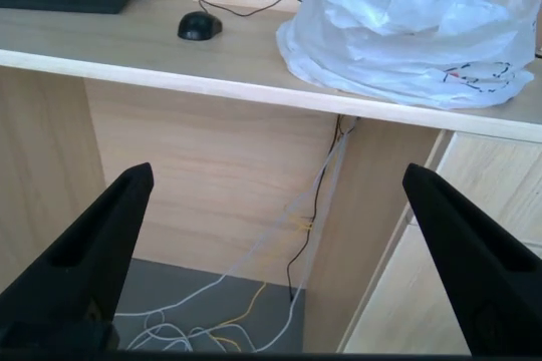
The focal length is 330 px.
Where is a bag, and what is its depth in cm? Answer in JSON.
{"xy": [408, 45], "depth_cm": 28.7}
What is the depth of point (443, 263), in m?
0.103
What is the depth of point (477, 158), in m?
0.351
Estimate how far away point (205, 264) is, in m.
1.235
